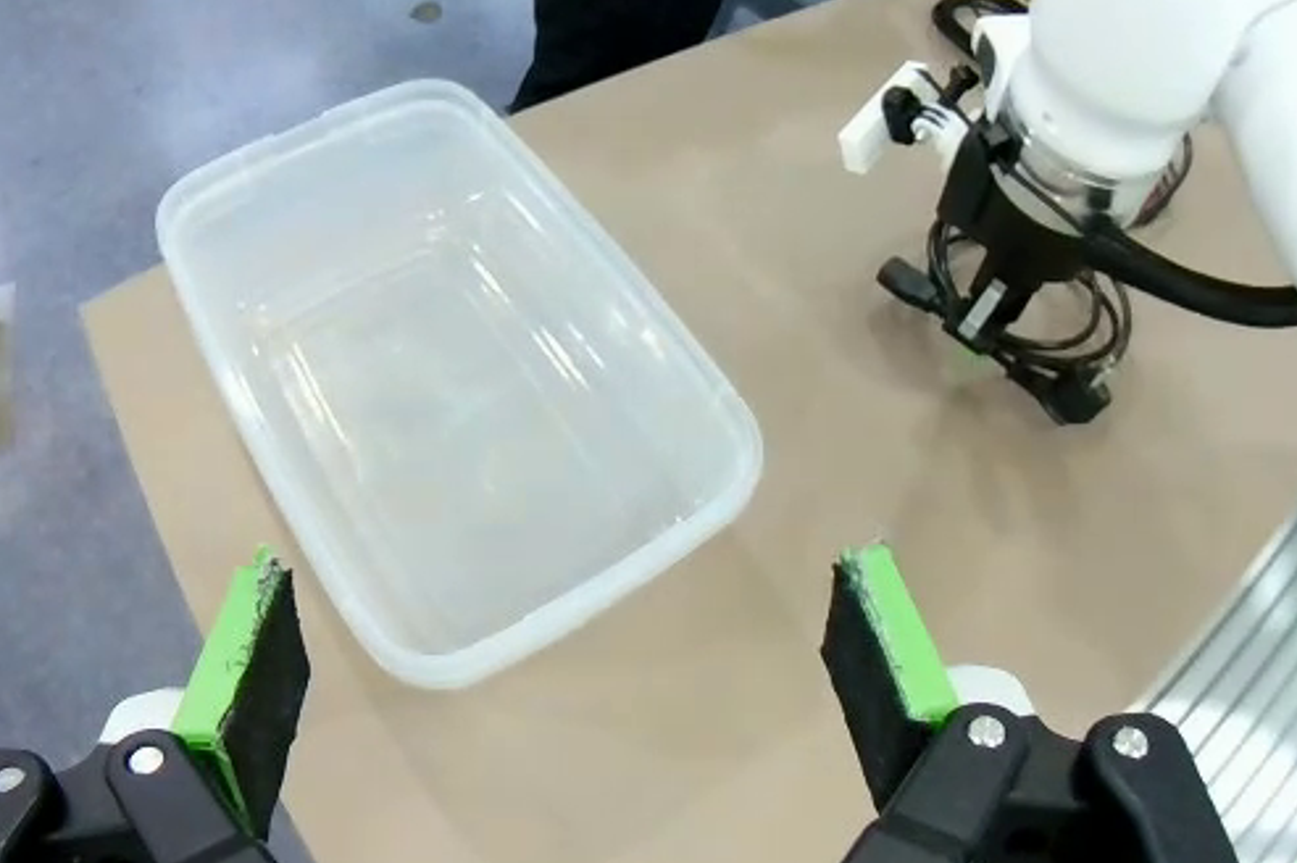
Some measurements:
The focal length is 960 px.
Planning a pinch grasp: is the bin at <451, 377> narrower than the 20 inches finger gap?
yes
